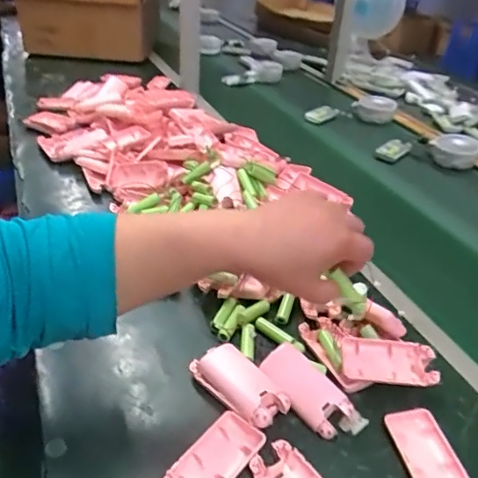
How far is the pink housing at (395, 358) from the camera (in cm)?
50.0
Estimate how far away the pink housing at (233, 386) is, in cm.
47.6
